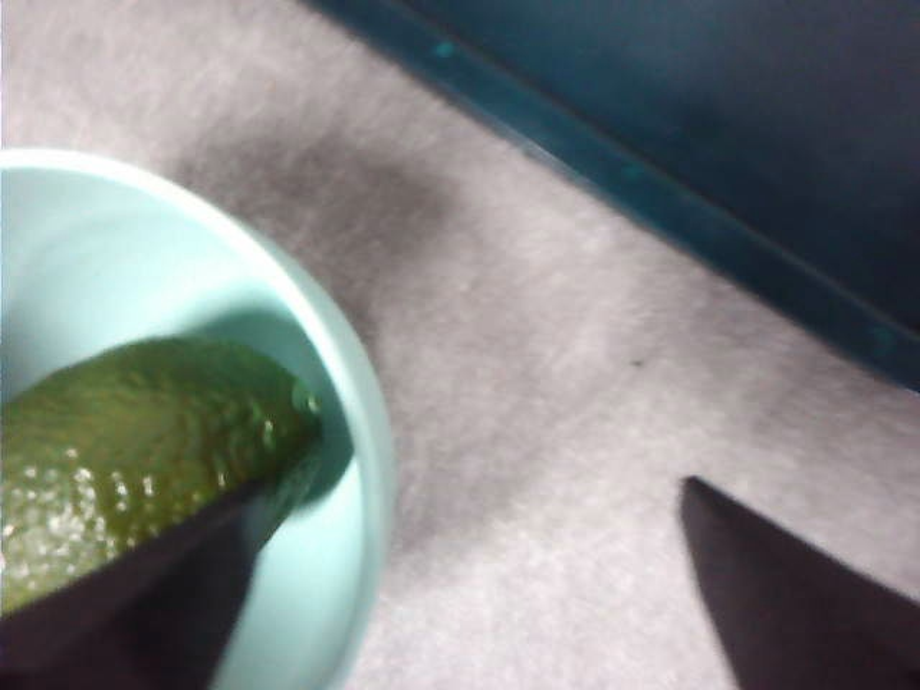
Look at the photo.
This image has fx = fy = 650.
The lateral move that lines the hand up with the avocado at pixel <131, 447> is 5.7 centimetres left.
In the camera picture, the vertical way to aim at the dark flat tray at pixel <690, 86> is up.
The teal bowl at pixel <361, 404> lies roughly 3.5 centimetres from the fingertips.
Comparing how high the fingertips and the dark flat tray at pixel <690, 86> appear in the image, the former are lower.
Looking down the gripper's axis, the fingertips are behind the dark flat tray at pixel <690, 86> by 4.3 centimetres.
